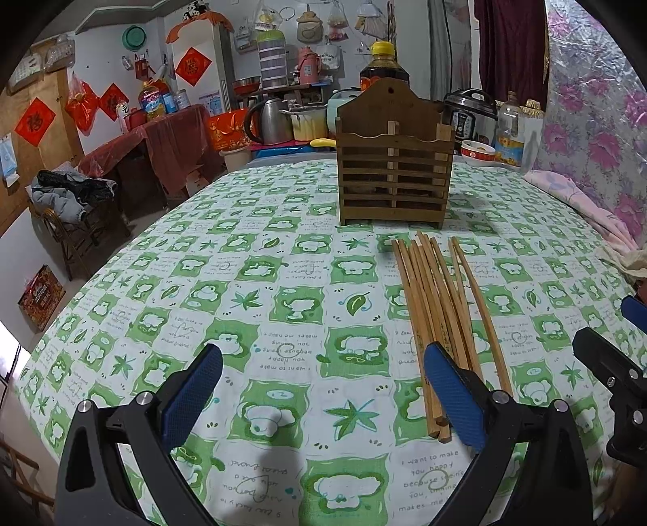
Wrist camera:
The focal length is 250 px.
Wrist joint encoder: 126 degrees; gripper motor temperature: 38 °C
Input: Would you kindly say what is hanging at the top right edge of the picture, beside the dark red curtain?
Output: A silvery fabric with pink flowers
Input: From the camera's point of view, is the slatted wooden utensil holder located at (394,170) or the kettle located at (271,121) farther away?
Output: The kettle.
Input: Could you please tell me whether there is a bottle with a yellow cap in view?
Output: Yes, there is a bottle with a yellow cap.
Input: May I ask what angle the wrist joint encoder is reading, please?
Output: 126 degrees
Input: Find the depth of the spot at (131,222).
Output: 1.704 m.
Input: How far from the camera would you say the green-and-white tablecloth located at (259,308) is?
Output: 0.205 m.
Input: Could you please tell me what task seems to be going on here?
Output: The grippers seem to be about to pick up the wooden chopsticks, perhaps to put them in the holder.
